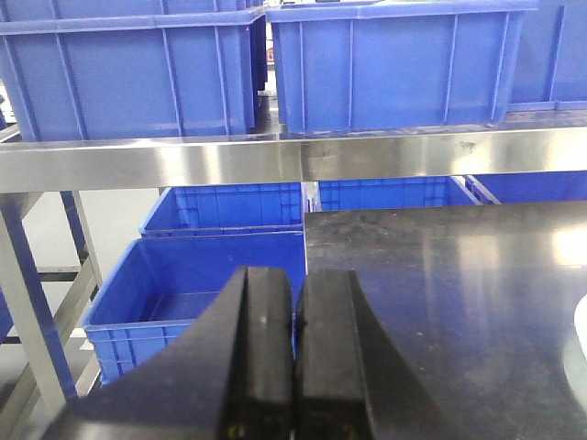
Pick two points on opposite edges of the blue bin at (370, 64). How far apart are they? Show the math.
Real size ≈ 32.7 cm
Edge pixels: (276, 69), (515, 58)
Apparent size = sqrt((515 - 276)^2 + (69 - 58)^2) = 239 px
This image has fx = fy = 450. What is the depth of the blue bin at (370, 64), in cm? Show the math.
Depth = focal length * real size / apparent size = 450 * 32.7 / 239 = 61.6 cm
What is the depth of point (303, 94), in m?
0.644
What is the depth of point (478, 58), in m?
0.622
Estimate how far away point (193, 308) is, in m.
1.064
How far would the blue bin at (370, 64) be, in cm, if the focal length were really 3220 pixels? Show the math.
Depth = focal length * real size / apparent size = 3220 * 32.7 / 239 = 440.6 cm
